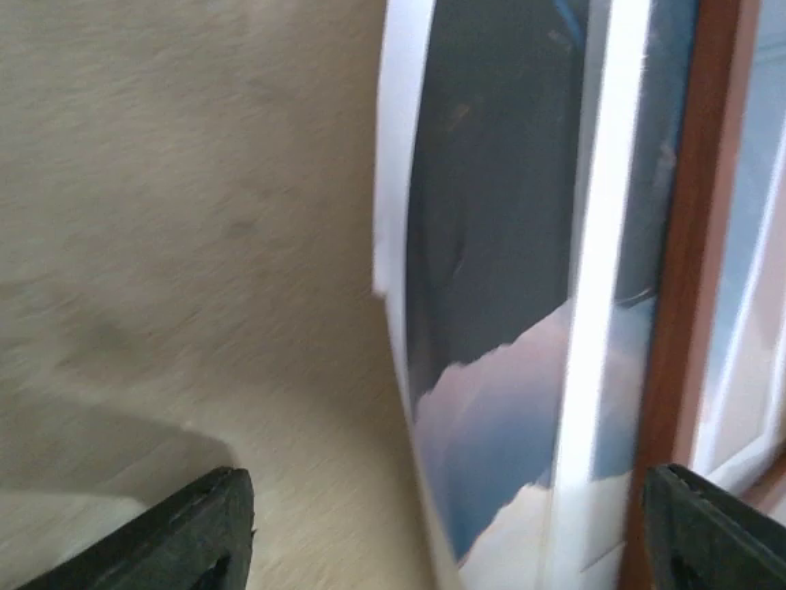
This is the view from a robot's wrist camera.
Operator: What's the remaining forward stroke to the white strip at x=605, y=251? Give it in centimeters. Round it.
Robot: Approximately 10 centimeters.
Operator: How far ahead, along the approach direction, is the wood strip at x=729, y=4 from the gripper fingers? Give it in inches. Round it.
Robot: 6 inches in the pointing direction.
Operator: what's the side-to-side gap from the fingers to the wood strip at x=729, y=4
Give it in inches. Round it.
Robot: Approximately 4 inches to the right.
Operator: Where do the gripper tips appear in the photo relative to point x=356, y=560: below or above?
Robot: The gripper tips appear above point x=356, y=560 in the photo.
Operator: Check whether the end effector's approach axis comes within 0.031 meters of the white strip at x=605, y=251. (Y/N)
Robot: N.
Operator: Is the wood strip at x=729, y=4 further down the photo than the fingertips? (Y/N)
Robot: N.
